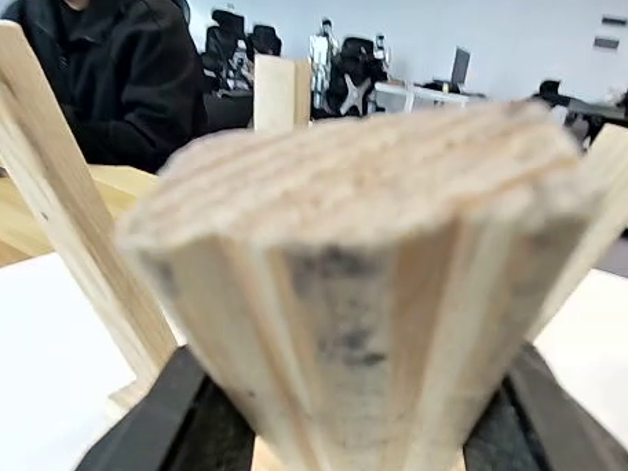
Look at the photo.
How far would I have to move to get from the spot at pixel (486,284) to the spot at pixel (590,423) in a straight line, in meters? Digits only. 0.031
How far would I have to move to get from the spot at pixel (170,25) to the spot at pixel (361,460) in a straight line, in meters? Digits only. 0.984
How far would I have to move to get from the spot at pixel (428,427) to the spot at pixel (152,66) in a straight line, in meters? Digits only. 0.962
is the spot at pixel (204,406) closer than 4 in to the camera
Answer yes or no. Yes
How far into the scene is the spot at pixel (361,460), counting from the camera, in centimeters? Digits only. 7.4
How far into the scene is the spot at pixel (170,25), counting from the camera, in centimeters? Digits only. 90.2
